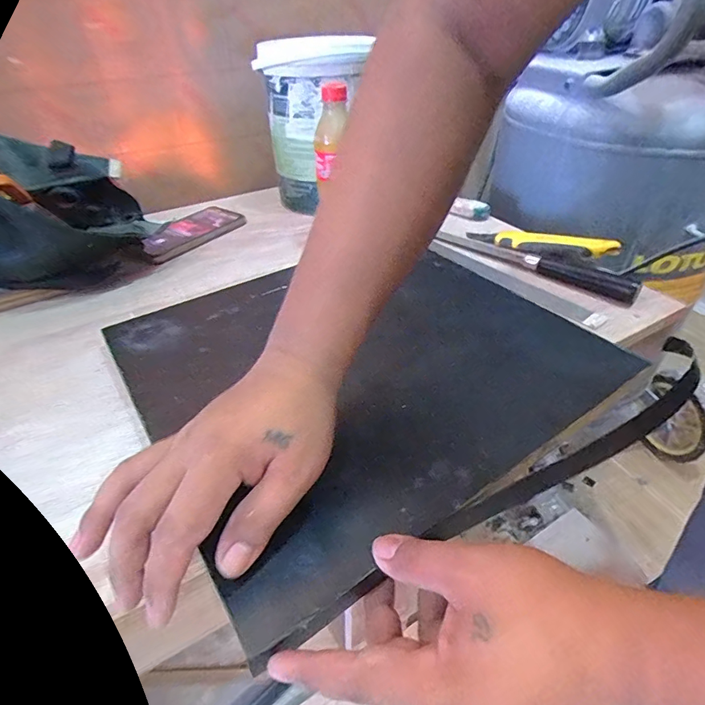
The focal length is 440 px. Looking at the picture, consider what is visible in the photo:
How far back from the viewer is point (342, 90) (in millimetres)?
502

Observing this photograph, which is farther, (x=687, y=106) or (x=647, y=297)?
(x=687, y=106)

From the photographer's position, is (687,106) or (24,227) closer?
(24,227)

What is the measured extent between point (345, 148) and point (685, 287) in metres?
0.711

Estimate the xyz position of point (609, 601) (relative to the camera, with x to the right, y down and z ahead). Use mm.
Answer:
(108, 104, 186)

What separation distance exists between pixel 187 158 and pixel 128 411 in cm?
55.1

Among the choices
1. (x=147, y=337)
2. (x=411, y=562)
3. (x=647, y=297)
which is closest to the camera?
(x=411, y=562)

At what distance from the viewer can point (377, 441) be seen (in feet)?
1.050

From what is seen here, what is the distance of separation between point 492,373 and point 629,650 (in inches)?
9.42

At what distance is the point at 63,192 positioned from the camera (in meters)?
0.529

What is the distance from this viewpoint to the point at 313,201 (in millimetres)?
679

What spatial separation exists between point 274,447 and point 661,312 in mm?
448

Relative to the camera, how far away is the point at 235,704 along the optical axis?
651mm

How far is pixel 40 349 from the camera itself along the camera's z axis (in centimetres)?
44.8

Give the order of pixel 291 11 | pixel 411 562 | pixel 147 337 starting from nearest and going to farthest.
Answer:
pixel 411 562 → pixel 147 337 → pixel 291 11

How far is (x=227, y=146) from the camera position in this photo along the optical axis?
0.800 metres

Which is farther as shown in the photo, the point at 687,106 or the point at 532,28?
the point at 687,106

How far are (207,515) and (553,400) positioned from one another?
0.910 ft

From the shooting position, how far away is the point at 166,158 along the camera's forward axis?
73.4 cm

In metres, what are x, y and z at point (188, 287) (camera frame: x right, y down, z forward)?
(-0.199, -0.079, 0.539)

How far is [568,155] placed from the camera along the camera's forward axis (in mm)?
622

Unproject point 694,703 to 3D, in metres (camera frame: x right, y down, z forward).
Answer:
(0.125, 0.128, 0.162)

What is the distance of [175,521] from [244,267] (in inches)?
16.14
